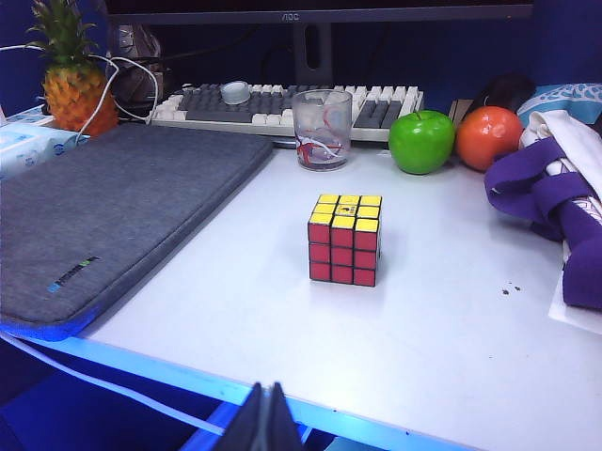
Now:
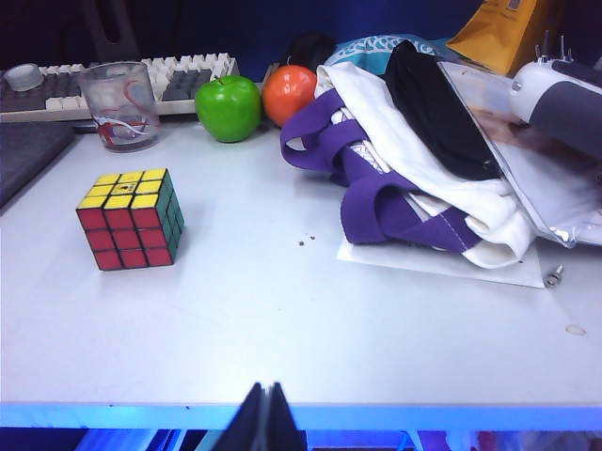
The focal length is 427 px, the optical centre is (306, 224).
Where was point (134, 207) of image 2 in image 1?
[357, 229]
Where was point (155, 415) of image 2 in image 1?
[373, 432]
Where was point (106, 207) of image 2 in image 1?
[333, 225]
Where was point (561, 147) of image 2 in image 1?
out of view
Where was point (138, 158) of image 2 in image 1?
[328, 177]
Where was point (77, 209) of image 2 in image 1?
[308, 223]
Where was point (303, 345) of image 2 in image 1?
[521, 401]
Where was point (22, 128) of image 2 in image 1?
[232, 137]
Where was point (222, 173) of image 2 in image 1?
[411, 204]
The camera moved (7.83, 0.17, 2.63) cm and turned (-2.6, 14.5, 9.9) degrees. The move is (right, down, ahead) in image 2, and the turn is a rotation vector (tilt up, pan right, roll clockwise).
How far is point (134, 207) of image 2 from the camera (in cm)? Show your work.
In image 1: (357, 229)
Lens distortion: small
With the camera's turn undone = (357, 229) rotated by (2.6, -14.5, -9.9) degrees = (247, 210)
Parallax in x = 247 - 134 = 113 px
Pixels from centre = 247 - 306 = -59 px
Depth = (focal length · move right - pixels from centre · move ahead) / parallax = (427 · 7.83 - (-59) · 2.63) / 113 = (3343.41 - (-155.17)) / 113 = 3498.58 / 113 = 31.0 cm
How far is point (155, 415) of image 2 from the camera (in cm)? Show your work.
In image 1: (373, 432)
Lens distortion: small
With the camera's turn undone = (373, 432) rotated by (2.6, -14.5, -9.9) degrees = (296, 400)
Parallax in x = 296 - 155 = 141 px
Pixels from centre = 296 - 306 = -10 px
Depth = (focal length · move right - pixels from centre · move ahead) / parallax = (427 · 7.83 - (-10) · 2.63) / 141 = (3343.41 - (-26.3)) / 141 = 3369.71 / 141 = 23.9 cm
